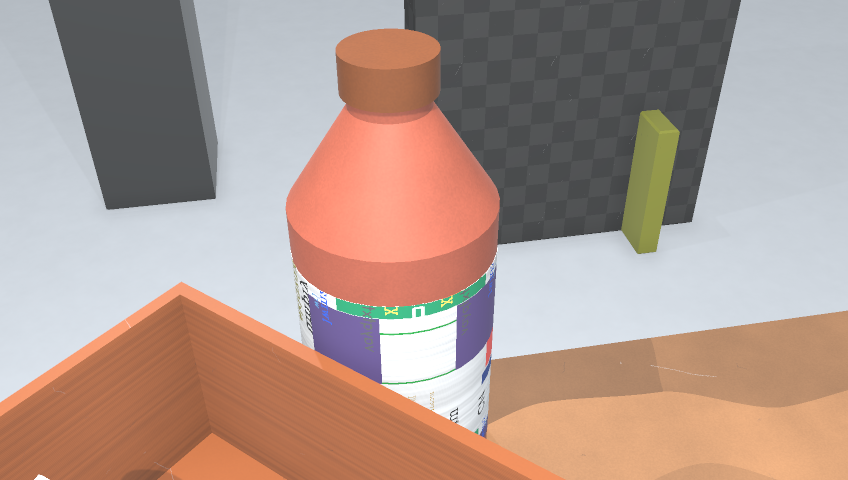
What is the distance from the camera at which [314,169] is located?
0.809ft

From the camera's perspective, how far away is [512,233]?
71.29 inches

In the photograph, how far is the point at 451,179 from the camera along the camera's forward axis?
0.786 feet

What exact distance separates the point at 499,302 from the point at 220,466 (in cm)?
136.7

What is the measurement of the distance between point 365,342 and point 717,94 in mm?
1615

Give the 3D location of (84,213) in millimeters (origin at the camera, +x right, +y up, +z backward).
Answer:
(-808, 63, -1940)

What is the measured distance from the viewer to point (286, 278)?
1731mm

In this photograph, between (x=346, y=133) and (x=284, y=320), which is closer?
(x=346, y=133)

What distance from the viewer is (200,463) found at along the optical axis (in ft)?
1.040

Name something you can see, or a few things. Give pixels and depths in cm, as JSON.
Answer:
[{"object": "bottle", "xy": [398, 234], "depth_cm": 23.4}]

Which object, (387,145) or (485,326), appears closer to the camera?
(387,145)

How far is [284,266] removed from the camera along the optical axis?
5.793 feet

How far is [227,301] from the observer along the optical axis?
167.0 centimetres

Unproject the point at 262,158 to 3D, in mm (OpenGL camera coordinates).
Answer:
(-426, 215, -2150)

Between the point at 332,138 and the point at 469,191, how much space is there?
44 millimetres

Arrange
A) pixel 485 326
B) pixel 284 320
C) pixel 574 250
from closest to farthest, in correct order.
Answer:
pixel 485 326 < pixel 284 320 < pixel 574 250

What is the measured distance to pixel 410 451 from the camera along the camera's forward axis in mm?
250

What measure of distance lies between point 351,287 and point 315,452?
0.253ft
